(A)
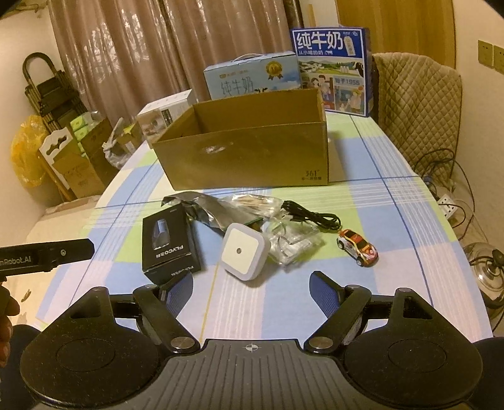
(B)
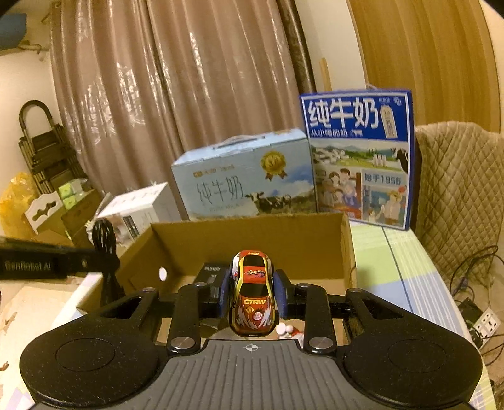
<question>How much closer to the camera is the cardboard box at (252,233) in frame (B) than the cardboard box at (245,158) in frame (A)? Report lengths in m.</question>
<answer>0.058 meters</answer>
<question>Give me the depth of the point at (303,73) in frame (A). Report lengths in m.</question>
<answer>0.615 meters</answer>
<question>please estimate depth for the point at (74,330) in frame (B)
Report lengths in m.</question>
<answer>0.049 meters</answer>
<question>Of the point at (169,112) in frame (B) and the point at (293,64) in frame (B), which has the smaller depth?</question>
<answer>The point at (293,64) in frame (B)</answer>
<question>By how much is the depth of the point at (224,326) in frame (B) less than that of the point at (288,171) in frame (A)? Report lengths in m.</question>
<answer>0.142 meters</answer>
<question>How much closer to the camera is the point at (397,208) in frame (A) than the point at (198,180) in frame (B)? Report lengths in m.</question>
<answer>0.107 meters</answer>
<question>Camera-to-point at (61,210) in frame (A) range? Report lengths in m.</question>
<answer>1.191 meters</answer>
